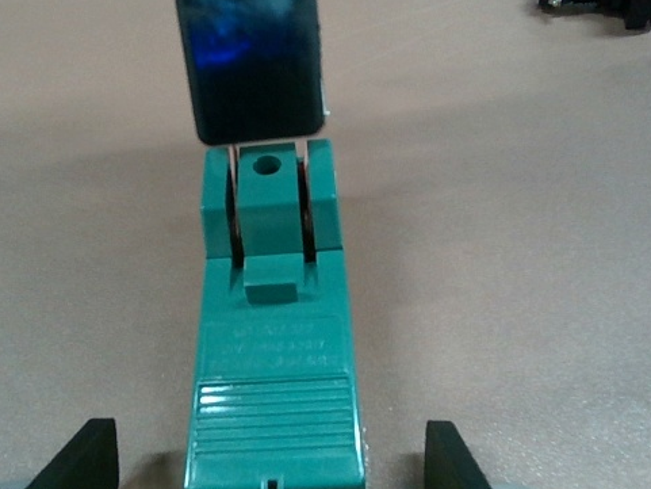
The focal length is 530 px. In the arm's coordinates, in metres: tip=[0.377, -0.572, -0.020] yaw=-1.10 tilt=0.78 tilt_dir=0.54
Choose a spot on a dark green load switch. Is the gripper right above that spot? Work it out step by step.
Dark green load switch: pixel (274, 381)
Where the gripper would land: (271, 450)
Error right in the picture ≈ 0.005 m
Error up in the picture ≈ 0.002 m
Picture right, in the arm's axes = (cos(yaw), sin(yaw)) = (cos(-1.10), sin(-1.10)) = (0.454, -0.891)
Picture up, in the arm's axes = (-sin(yaw), cos(yaw)) = (0.891, 0.454)
Move = error right × picture right + error up × picture up = 0.005 × (0.454, -0.891) + 0.002 × (0.891, 0.454) = (0.004, -0.004) m
Goal = tip + move = (0.377, -0.572) + (0.004, -0.004) = (0.381, -0.576) m
Length of the move = √(0.004² + (-0.004)²) = 0.006 m
Lined up (within 0.02 m)? 0.006 < 0.02, so yes
